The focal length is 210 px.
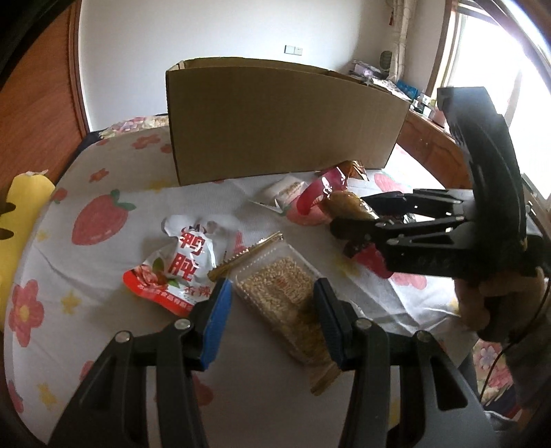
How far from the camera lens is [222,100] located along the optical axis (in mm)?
156

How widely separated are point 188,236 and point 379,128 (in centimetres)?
26.4

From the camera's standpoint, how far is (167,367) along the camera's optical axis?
0.049 meters

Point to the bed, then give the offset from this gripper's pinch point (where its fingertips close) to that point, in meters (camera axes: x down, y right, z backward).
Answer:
[114, 179], offset (-0.097, -0.203, -0.077)

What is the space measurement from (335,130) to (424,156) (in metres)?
1.399

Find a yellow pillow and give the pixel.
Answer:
[21,207]

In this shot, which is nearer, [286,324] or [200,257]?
[286,324]

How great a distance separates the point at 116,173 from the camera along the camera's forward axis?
0.217 metres

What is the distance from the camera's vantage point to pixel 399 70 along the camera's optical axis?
127.9 centimetres

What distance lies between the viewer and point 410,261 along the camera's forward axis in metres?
0.102

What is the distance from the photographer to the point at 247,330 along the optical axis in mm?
124

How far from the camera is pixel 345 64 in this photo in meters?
1.573

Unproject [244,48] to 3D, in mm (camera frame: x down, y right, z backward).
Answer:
(-1534, -255, -1302)

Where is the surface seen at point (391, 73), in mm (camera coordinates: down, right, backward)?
(-1435, 1085, -1340)

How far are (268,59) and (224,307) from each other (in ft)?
6.688

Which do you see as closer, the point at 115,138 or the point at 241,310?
the point at 241,310

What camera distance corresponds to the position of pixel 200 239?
0.496ft

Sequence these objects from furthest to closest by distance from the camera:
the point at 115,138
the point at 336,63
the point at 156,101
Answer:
1. the point at 336,63
2. the point at 156,101
3. the point at 115,138

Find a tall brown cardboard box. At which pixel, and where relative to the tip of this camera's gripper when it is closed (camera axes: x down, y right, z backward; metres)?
[276, 121], offset (-0.140, 0.002, -0.059)

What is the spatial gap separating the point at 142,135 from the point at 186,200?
0.735 ft
